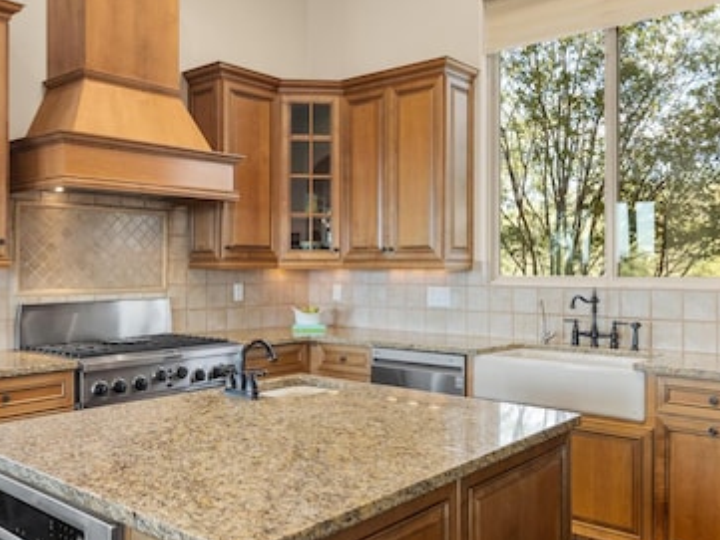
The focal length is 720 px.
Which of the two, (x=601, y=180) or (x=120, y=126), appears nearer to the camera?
(x=120, y=126)

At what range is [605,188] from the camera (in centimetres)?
404

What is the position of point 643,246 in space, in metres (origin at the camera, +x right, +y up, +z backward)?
(1.52, 0.13, -3.88)

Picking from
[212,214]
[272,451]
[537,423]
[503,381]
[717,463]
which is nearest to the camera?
[272,451]

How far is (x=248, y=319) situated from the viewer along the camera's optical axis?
4873 millimetres

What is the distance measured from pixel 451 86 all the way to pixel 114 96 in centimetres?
192

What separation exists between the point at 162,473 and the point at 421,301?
331 cm

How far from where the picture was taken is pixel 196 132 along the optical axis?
3.87 metres

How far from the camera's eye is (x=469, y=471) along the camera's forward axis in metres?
1.58

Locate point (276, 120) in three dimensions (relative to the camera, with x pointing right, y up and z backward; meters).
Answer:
(-0.54, 0.96, -4.59)

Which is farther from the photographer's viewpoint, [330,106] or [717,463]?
[330,106]

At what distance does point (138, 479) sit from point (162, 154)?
246 cm

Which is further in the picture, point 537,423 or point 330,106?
point 330,106

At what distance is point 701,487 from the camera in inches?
119

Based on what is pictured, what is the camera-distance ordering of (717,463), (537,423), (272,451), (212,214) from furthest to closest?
(212,214) → (717,463) → (537,423) → (272,451)

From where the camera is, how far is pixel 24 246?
144 inches

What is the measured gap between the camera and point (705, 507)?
300cm

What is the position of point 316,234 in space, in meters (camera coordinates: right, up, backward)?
(-0.29, 0.23, -4.65)

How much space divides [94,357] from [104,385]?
0.14m

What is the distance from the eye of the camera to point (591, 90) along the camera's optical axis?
412cm

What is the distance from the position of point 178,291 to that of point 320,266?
2.98 ft

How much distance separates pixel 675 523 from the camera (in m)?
3.08

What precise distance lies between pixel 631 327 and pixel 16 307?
3.18 m
